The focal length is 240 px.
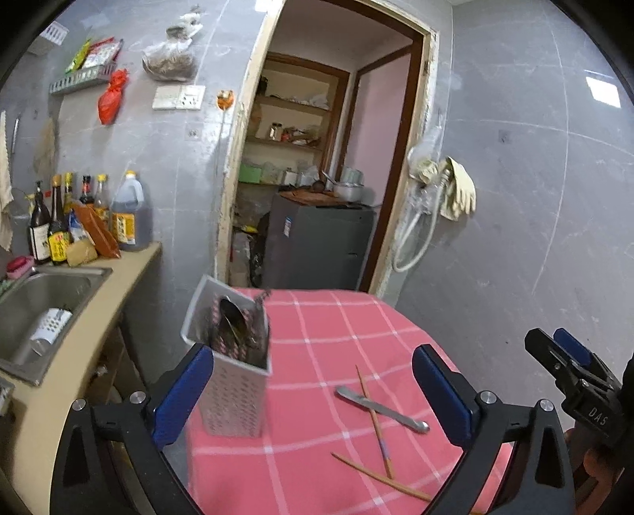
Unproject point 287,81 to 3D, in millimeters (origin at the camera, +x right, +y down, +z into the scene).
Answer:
(-232, -1746, 1658)

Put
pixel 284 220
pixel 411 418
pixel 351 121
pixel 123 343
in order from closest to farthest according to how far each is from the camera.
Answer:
1. pixel 411 418
2. pixel 123 343
3. pixel 284 220
4. pixel 351 121

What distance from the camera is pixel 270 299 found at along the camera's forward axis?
543 mm

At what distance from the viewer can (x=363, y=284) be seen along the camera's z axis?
125.4 centimetres

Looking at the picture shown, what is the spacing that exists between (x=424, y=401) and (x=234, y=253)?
1614mm

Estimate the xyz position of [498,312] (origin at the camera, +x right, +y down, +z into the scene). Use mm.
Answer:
(641, 126, 657)

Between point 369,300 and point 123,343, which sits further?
point 123,343

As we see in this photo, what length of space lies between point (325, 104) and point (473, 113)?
4.933 ft

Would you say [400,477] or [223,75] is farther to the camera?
[223,75]

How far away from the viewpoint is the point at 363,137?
5.163ft

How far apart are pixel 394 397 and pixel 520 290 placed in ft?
1.997

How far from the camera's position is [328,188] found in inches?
62.13

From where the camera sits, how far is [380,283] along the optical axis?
1.137 meters

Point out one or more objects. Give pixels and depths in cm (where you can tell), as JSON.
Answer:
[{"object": "pink checked cloth", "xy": [336, 329], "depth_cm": 50.7}, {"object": "steel sink", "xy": [43, 313]}, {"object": "grey perforated utensil holder", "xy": [231, 368], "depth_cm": 18.7}, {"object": "metal knife", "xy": [382, 410], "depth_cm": 31.9}]

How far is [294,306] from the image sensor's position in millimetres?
536

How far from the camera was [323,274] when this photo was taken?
145.8 cm

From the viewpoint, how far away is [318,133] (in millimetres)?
1960

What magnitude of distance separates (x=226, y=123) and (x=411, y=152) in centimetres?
73.3
